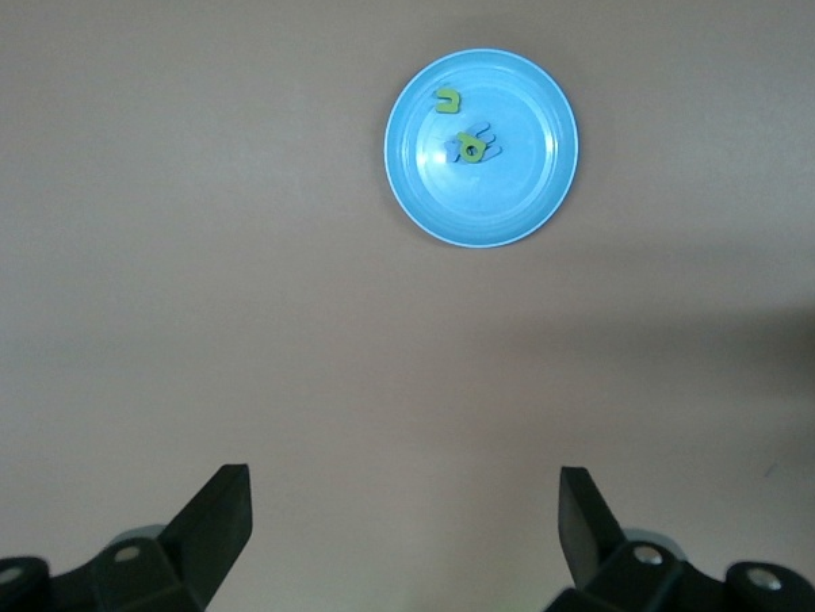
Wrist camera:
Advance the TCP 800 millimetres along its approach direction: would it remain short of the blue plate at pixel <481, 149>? No.
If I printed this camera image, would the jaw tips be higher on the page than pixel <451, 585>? Yes.
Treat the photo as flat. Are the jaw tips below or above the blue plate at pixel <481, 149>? Below.
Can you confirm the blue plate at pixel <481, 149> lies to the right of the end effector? Yes.
